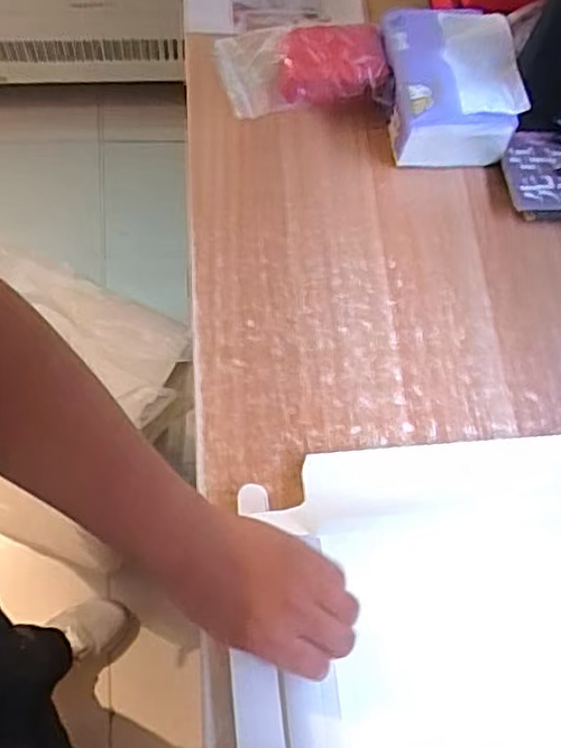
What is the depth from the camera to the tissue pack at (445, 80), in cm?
64.0
